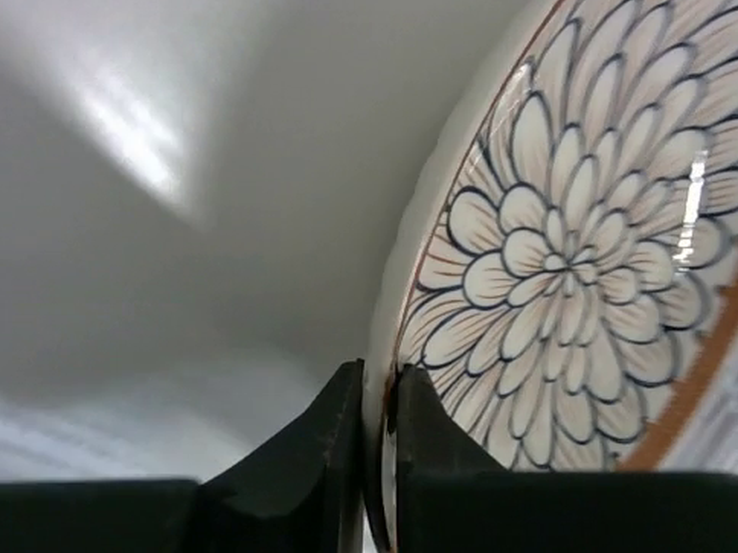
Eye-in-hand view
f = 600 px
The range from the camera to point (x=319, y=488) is 2.9 inches.
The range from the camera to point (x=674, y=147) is 7.5 inches.
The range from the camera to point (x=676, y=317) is 8.5 inches.
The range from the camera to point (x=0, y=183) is 4.1 inches.
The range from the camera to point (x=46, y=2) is 3.9 inches.
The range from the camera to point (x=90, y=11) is 4.0 inches.
